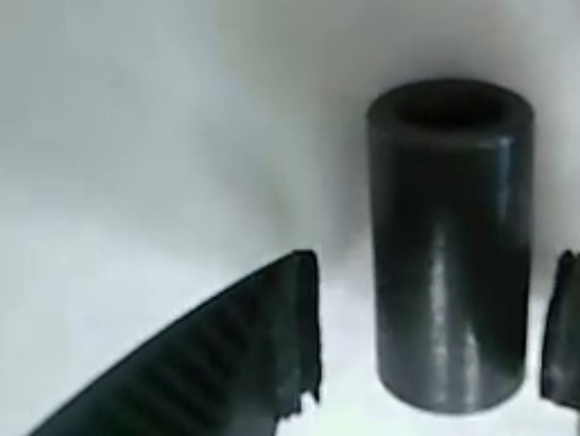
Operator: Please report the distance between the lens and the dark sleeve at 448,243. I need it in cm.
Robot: 11.9
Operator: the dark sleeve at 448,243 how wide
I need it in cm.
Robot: 1.9
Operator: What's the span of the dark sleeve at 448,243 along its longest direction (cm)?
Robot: 4.2
